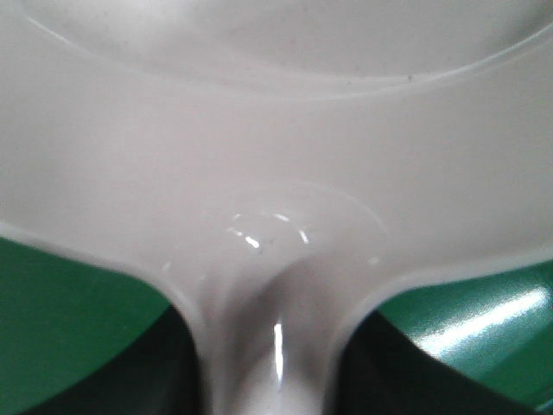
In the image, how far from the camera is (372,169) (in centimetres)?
12.6

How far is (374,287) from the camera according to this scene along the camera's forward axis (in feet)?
0.433

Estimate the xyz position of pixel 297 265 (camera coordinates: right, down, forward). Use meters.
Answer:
(0.009, 0.020, 0.111)

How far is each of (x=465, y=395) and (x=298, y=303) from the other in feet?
0.157

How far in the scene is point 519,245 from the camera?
0.140 meters

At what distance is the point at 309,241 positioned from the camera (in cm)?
11.6

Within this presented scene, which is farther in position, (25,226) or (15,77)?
(25,226)

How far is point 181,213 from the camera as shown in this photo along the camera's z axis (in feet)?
0.382

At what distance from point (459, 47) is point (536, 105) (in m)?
0.028

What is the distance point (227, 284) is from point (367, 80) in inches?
2.90

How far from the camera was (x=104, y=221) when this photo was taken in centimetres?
11.7

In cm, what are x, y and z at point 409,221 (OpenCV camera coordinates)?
(3.9, 0.9, 11.7)

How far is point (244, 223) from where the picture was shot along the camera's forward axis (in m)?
0.119

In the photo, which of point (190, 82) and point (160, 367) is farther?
point (190, 82)

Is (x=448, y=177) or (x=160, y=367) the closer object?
(x=160, y=367)

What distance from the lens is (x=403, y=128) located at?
0.418ft

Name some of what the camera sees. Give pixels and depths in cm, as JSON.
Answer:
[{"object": "dustpan", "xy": [276, 130], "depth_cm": 12.9}]

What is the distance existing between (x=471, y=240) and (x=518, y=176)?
0.072ft
